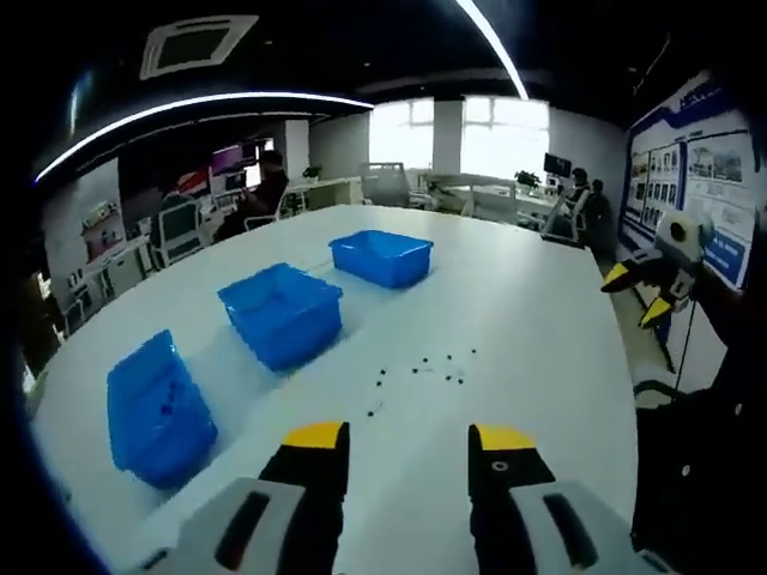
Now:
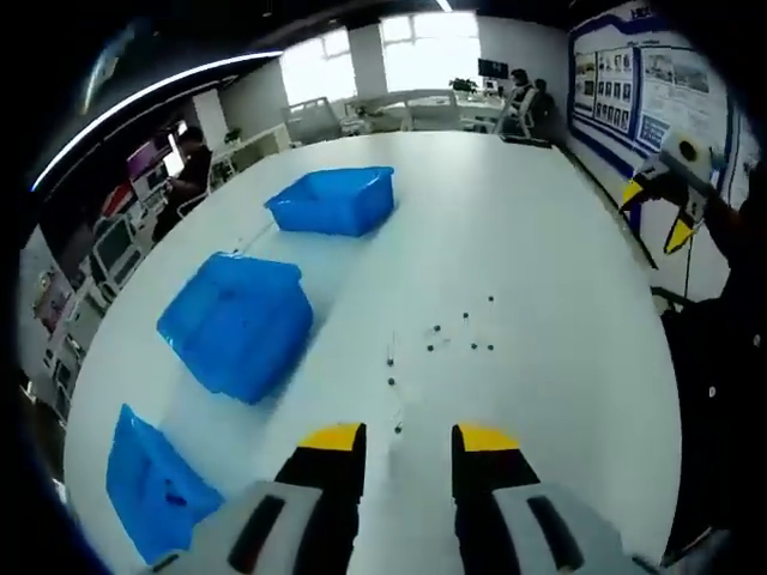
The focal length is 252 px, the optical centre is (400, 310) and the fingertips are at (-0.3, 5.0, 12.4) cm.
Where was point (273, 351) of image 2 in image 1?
[304, 338]
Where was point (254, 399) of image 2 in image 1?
[275, 368]
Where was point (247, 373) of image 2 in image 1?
[281, 343]
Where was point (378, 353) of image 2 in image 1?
[376, 366]
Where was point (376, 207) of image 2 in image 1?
[413, 270]
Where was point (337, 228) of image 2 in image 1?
[377, 278]
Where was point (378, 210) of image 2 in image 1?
[414, 273]
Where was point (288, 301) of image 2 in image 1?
[326, 309]
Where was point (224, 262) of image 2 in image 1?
[288, 271]
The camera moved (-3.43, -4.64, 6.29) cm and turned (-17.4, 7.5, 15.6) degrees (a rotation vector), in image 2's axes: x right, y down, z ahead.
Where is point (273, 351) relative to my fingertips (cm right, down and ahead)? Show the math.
In image 1: (304, 338)
Lens distortion: small
With the camera's turn undone = (304, 338) rotated by (17.4, -7.5, -15.6) degrees = (266, 292)
Parallax in y = 292 - 351 = -59 px
Pixels from centre = 292 - 310 = -18 px
Depth = (focal length * move down - pixels from centre * move ahead) / parallax = (252 * (-4.64) - (-18) * 6.29) / (-59) = (-1169.28 - (-113.22)) / (-59) = -1056.06 / (-59) = 17.9 cm
Right of the camera ~ -10.0 cm
Down from the camera ~ 3.3 cm
Offset = (right, down, depth) - fingertips = (-10.0, 3.3, 17.9) - (-0.3, 5.0, 12.4) = (-9.7, -1.7, 5.5) cm
Is that point where the fingertips would close? no
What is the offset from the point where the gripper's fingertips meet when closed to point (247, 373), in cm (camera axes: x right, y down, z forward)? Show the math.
In image 1: (281, 343)
Lens distortion: noticeable, but triangulation still works here
With the camera's turn undone = (281, 343) rotated by (17.4, -7.5, -15.6) degrees = (244, 304)
Parallax in y = 304 - 373 = -69 px
Pixels from centre = 304 - 310 = -6 px
Depth = (focal length * move down - pixels from centre * move ahead) / parallax = (252 * (-4.64) - (-6) * 6.29) / (-69) = (-1169.28 - (-37.74)) / (-69) = -1131.54 / (-69) = 16.4 cm
Right of the camera ~ -11.8 cm
Down from the camera ~ 4.8 cm
Offset = (right, down, depth) - fingertips = (-11.8, 4.8, 16.4) - (-0.3, 5.0, 12.4) = (-11.5, -0.2, 4.0) cm
Is that point where the fingertips would close? no
